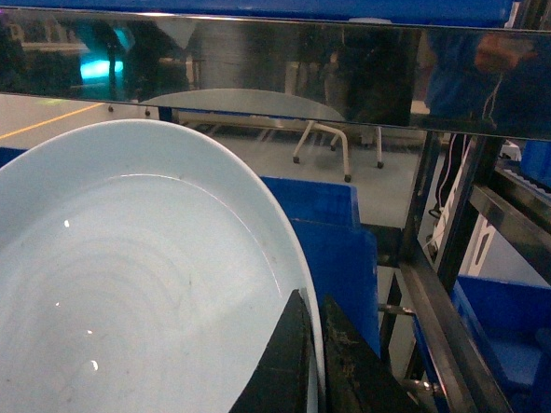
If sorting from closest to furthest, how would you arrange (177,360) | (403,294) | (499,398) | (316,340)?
1. (316,340)
2. (177,360)
3. (499,398)
4. (403,294)

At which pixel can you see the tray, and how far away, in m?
(130, 285), 0.127 m

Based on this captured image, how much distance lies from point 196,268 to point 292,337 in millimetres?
54

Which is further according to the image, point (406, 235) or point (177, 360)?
point (406, 235)

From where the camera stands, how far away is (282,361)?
2.79 inches

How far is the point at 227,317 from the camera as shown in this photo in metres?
0.11

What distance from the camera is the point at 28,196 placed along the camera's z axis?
0.14 m

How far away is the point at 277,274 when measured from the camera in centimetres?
9.9

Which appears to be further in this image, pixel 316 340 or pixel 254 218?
pixel 254 218

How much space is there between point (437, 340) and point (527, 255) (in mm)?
205

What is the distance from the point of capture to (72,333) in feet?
0.42

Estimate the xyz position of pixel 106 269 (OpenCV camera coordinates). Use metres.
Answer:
(-0.060, 0.023, 0.132)

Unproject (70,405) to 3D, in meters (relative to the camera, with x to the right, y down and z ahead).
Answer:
(-0.065, 0.063, 0.115)

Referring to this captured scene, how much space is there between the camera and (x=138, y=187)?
0.14 m

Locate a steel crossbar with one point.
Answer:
(269,71)

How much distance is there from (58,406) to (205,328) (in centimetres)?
5.5

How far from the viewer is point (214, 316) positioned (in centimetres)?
11.3

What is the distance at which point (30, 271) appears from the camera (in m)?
0.14

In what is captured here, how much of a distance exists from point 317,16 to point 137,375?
18.4 centimetres
